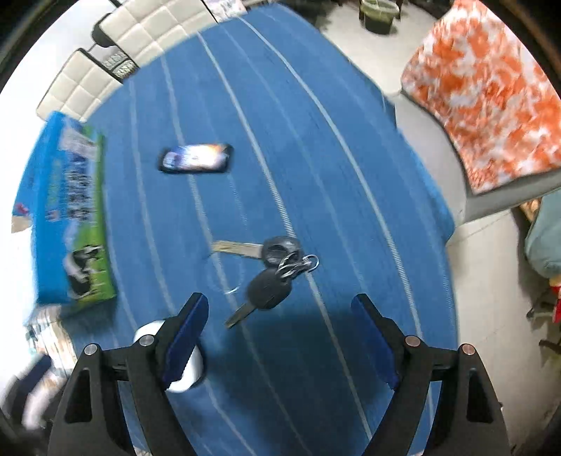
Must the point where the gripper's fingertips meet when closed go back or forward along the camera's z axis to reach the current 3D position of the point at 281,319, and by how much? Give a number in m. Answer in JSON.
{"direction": "forward", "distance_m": 0.053}

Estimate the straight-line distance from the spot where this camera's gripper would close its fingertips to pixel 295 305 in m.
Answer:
0.057

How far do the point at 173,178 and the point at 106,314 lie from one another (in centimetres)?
22.7

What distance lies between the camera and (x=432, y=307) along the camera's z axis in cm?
15.5

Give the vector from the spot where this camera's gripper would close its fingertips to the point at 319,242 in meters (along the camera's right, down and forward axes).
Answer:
(0.033, -0.033, 0.048)

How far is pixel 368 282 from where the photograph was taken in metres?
0.168

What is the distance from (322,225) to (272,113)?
12.0cm

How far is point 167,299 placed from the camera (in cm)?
20.7

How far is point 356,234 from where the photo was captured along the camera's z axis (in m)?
0.171

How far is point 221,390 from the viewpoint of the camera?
193 millimetres

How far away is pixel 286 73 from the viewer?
0.608 ft

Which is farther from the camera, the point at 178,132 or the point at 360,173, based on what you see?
the point at 178,132

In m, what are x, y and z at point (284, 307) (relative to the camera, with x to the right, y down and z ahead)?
(0.006, 0.059, 0.182)

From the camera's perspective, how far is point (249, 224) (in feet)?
0.624

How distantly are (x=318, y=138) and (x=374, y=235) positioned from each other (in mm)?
98

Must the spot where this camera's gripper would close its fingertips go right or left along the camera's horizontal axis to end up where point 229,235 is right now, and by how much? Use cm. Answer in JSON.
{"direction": "left", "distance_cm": 4.6}

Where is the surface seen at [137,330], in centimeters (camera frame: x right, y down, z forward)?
(-17.9, 11.6, 21.6)

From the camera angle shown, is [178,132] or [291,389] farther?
[178,132]

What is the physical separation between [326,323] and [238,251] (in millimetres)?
100

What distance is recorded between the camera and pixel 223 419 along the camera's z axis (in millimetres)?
192

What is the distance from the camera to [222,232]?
19.6cm

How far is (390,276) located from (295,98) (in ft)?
0.622

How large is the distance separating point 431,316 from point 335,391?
0.117m

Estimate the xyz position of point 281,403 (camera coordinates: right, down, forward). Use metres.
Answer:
(0.003, 0.172, 0.179)

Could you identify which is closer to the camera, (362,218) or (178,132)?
(362,218)
